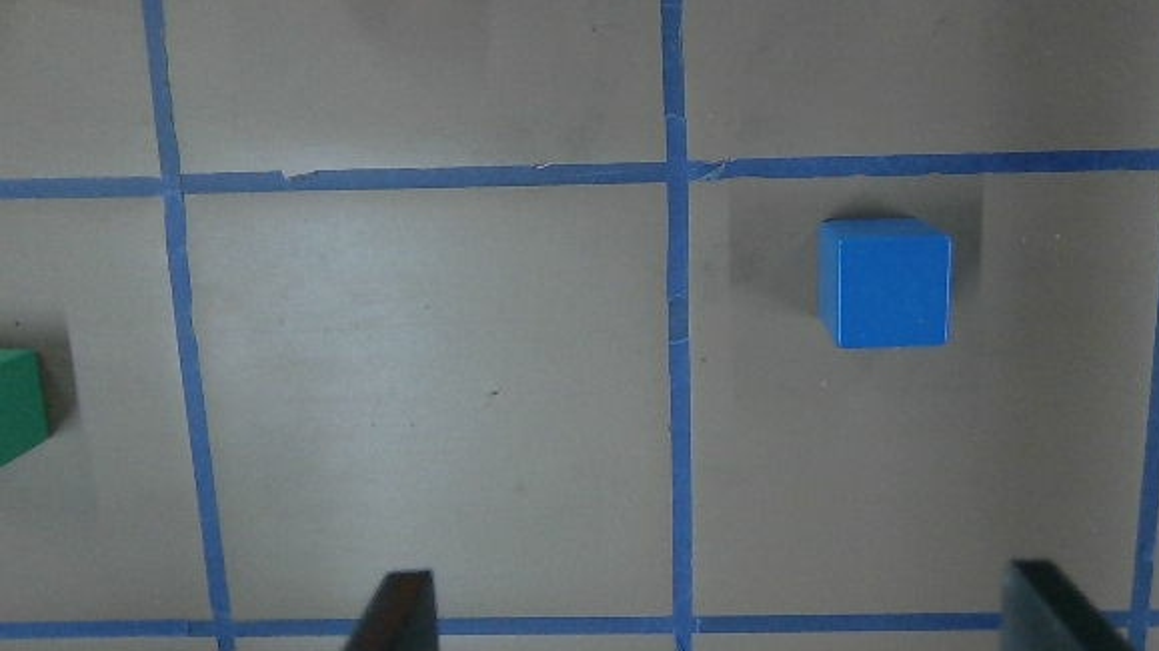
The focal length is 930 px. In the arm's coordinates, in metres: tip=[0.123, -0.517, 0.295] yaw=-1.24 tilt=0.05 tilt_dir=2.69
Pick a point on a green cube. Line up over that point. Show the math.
Green cube: pixel (25, 421)
Going straight down, the gripper lands at: (691, 291)
Error right in the image ≈ -0.331 m
Error up in the image ≈ -0.059 m
Image right, in the arm's axes = (cos(yaw), sin(yaw)) = (cos(-1.24), sin(-1.24)) = (0.325, -0.946)
Image up, in the arm's axes = (-sin(yaw), cos(yaw)) = (0.946, 0.325)
Move = error right × image right + error up × image up = -0.331 × (0.325, -0.946) + (-0.059) × (0.946, 0.325) = (-0.163, 0.294) m
Goal = tip + move = (0.123, -0.517) + (-0.163, 0.294) = (-0.040, -0.223) m
Length of the move = √((-0.163)² + 0.294²) = 0.336 m
Lined up before the move (within 0.02 m)? 0.336 ≥ 0.02, so no
